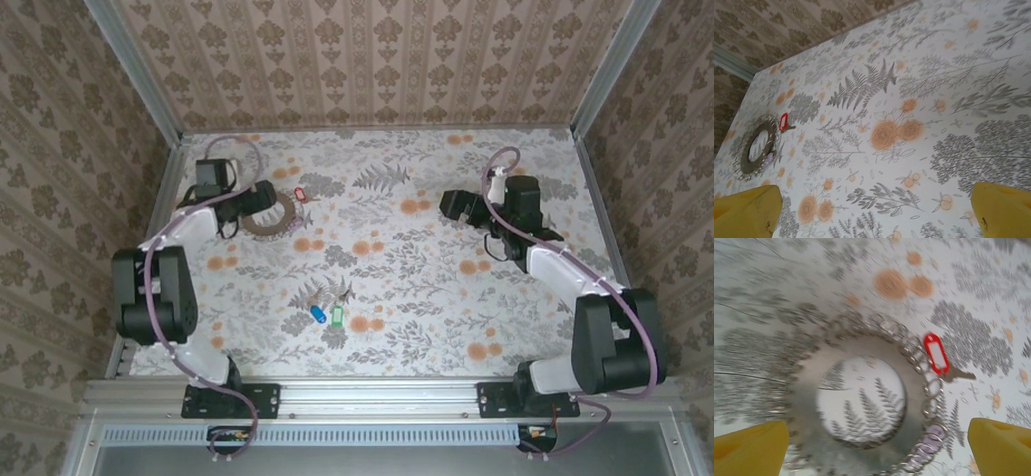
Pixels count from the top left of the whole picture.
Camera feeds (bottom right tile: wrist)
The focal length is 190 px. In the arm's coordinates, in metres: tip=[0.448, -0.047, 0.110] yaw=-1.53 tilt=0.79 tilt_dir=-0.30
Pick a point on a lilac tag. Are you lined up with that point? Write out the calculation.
Lilac tag: pixel (927, 448)
Where the gripper would land, going straight down: (846, 421)
Error right in the picture ≈ 0.084 m
Error up in the picture ≈ -0.028 m
Picture right, in the arm's axes = (cos(yaw), sin(yaw)) = (cos(-1.53), sin(-1.53)) = (0.041, -0.999)
Picture up, in the arm's axes = (-sin(yaw), cos(yaw)) = (0.999, 0.041)
Move = error right × picture right + error up × picture up = 0.084 × (0.041, -0.999) + (-0.028) × (0.999, 0.041) = (-0.025, -0.085) m
Goal = tip + move = (0.448, -0.047) + (-0.025, -0.085) = (0.423, -0.132) m
Length of the move = √((-0.025)² + (-0.085)²) = 0.089 m
Lined up (within 0.02 m)? 0.089 ≥ 0.02, so no
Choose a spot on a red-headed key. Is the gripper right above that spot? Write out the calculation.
Red-headed key: pixel (936, 353)
Where the gripper would land, going straight down: (846, 421)
Error right in the picture ≈ 0.101 m
Error up in the picture ≈ 0.072 m
Picture right, in the arm's axes = (cos(yaw), sin(yaw)) = (cos(-1.53), sin(-1.53)) = (0.041, -0.999)
Picture up, in the arm's axes = (-sin(yaw), cos(yaw)) = (0.999, 0.041)
Move = error right × picture right + error up × picture up = 0.101 × (0.041, -0.999) + 0.072 × (0.999, 0.041) = (0.076, -0.098) m
Goal = tip + move = (0.448, -0.047) + (0.076, -0.098) = (0.524, -0.145) m
Length of the move = √(0.076² + (-0.098)²) = 0.124 m
Lined up (within 0.02 m)? 0.124 ≥ 0.02, so no
